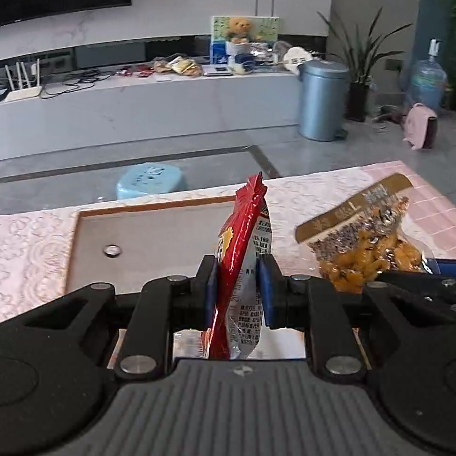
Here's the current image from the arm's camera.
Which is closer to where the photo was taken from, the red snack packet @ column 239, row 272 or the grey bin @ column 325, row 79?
The red snack packet
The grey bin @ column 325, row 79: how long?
Around 429 mm
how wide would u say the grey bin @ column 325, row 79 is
Around 236 mm
